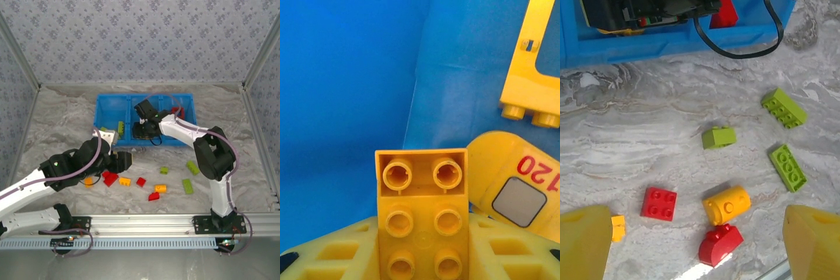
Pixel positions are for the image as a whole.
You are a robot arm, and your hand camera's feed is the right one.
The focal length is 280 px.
Identify whether the orange cylinder seen at [727, 204] is left or right of the gripper in the image.
Right.
Ignoring left-right and up-down, how far ahead of the fingers along the tool axis is the red square brick seen at [659, 203]?
~0.167 m.
What lateral offset separates the red square brick seen at [659, 203] from the gripper's fingertips?
Left: 0.040 m.
What's the distance from my viewpoint to the orange cylinder seen at [727, 204]?
~0.325 m.
